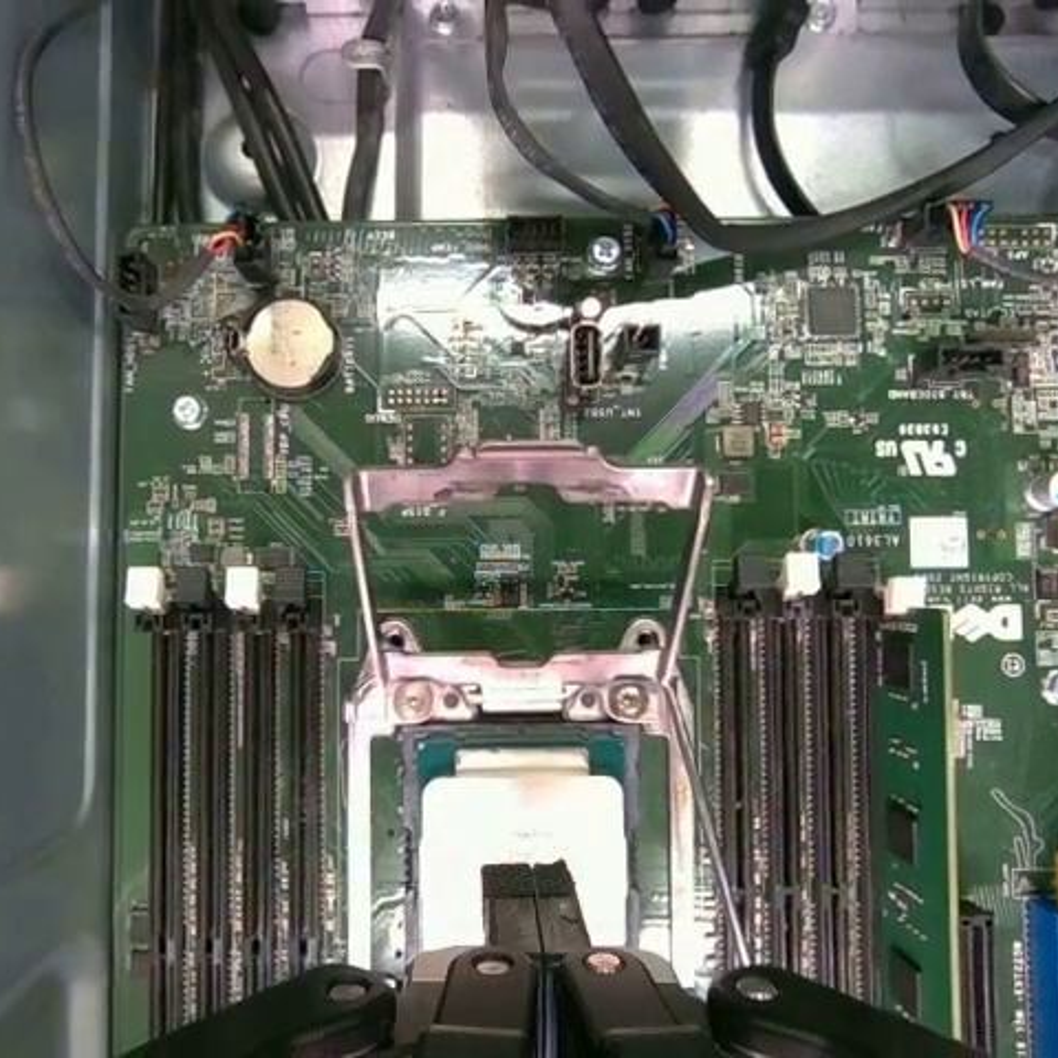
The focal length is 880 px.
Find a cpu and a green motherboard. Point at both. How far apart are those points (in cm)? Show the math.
Cpu: pixel (516, 821), depth ≈ 18.5 cm
Green motherboard: pixel (437, 373), depth ≈ 19.8 cm
Offset across the image ≈ 9.8 cm
Depth offset = 19.8 − 18.5 = 1.3 cm
Total distance = √(offset across the image² + depth offset²) = √(9.8² + 1.3²) = 9.9 cm
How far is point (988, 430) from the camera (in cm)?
19.6
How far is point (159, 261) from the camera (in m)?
0.20
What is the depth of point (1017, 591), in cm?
19.4
